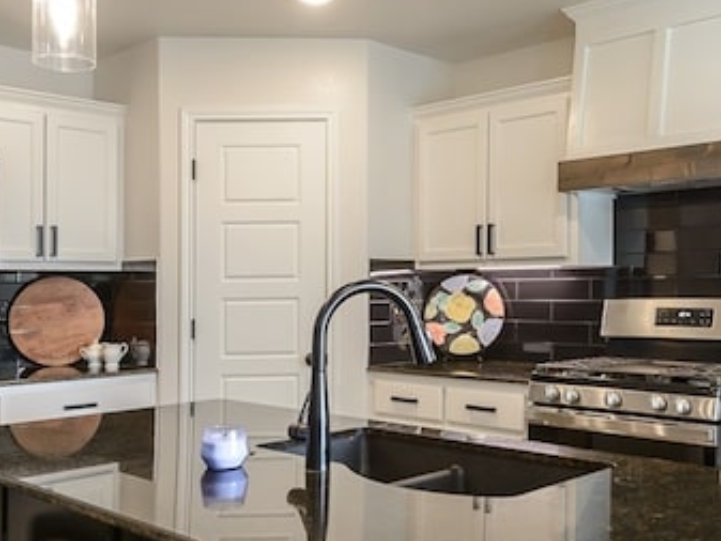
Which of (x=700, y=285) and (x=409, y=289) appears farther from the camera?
(x=409, y=289)

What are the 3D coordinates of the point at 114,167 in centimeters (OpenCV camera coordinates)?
(-120, -50, 427)

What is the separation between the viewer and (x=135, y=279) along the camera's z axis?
4.33 metres

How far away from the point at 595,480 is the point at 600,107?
7.31ft

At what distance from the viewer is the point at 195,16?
3.78 m

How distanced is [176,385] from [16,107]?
144 centimetres

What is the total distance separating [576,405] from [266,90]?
2062 mm

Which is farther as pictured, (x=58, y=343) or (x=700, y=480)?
(x=58, y=343)

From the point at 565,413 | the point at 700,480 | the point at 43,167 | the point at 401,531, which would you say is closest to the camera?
the point at 401,531

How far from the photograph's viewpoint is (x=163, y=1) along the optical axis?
11.8 ft

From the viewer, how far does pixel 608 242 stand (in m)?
3.79

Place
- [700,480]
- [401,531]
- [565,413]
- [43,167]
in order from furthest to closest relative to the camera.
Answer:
1. [43,167]
2. [565,413]
3. [700,480]
4. [401,531]

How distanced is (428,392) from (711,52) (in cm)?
180

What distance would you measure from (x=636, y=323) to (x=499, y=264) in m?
0.67

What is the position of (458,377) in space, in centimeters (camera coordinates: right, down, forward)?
(43, 46, 369)

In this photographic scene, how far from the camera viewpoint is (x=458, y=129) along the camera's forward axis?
4.08 meters

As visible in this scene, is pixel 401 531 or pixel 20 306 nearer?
pixel 401 531

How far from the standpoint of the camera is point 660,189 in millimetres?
3595

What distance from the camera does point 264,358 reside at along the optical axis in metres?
4.07

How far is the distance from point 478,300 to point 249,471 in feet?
8.92

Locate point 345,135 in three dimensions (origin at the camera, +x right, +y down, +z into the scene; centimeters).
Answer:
(-7, -63, 407)

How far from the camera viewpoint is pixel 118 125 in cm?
429

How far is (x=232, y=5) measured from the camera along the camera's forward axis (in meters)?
3.62
